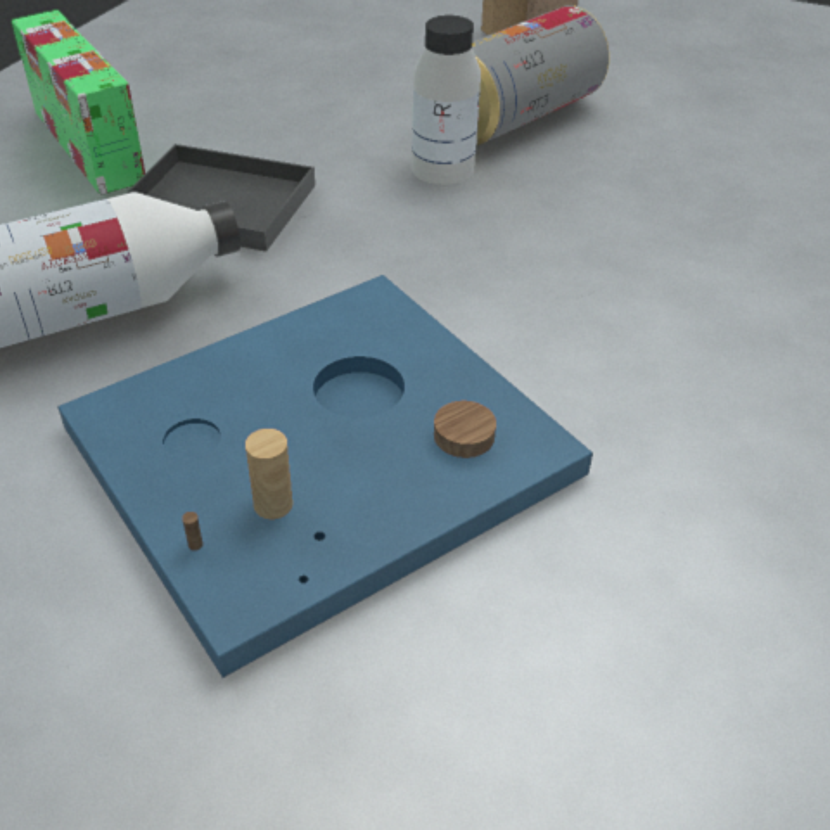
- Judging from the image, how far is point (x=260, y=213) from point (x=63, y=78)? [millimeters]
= 151
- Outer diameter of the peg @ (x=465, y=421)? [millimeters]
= 29
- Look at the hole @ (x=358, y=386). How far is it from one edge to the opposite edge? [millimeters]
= 46
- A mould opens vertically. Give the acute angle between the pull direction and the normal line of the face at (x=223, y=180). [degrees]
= 0
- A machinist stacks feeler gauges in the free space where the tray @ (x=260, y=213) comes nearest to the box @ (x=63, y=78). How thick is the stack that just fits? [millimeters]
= 7
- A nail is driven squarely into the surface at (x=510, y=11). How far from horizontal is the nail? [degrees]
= 0
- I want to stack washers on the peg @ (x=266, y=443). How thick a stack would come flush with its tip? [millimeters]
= 38
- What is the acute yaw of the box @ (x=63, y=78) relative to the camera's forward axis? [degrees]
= 35
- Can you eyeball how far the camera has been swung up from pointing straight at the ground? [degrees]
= 46
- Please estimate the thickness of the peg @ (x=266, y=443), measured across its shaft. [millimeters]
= 17
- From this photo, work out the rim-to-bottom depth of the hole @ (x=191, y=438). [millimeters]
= 3
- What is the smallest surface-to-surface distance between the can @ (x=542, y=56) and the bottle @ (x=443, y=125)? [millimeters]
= 10
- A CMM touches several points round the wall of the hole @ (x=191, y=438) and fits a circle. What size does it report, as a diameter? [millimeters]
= 27
